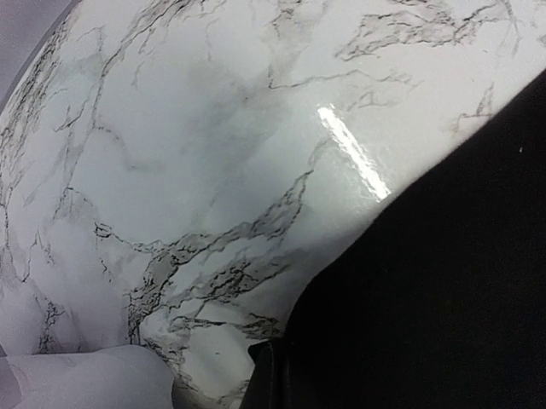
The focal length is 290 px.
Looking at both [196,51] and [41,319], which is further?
[41,319]

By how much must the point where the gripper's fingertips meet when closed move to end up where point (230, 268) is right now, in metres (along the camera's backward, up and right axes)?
(-0.034, 0.027, -0.022)

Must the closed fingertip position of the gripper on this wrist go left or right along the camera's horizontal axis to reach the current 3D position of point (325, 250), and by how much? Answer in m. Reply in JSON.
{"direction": "right", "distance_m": 0.019}

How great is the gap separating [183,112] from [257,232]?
6.5 centimetres

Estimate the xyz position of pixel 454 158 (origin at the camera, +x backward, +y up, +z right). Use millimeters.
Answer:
(-105, 22, 74)

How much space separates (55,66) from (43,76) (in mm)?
15

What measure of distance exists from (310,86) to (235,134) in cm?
3.8

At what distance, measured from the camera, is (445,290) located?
0.356ft

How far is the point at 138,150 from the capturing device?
12.9 cm

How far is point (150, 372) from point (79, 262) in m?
0.079

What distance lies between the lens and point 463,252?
0.347 feet

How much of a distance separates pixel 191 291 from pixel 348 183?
0.291ft

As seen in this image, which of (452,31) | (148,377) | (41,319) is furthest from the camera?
(41,319)

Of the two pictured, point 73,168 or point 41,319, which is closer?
point 73,168

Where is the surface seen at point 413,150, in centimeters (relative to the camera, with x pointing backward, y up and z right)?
(-10.9, 2.5, 5.6)

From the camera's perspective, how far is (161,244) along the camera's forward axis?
13.2 centimetres

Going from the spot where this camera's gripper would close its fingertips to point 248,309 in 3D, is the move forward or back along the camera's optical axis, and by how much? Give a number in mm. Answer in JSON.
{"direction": "forward", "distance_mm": 35}

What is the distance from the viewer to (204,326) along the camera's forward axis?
0.437 feet

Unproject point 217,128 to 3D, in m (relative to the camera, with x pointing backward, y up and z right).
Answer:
(-0.121, 0.036, -0.027)

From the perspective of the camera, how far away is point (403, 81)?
0.348 feet

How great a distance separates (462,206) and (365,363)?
0.279ft

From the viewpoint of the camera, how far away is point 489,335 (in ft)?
0.349

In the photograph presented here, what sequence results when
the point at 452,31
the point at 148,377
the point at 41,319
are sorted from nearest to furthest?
the point at 452,31 → the point at 148,377 → the point at 41,319

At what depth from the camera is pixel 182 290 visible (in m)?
0.133

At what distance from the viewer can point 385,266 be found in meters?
0.113

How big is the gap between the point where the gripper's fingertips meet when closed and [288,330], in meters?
0.033
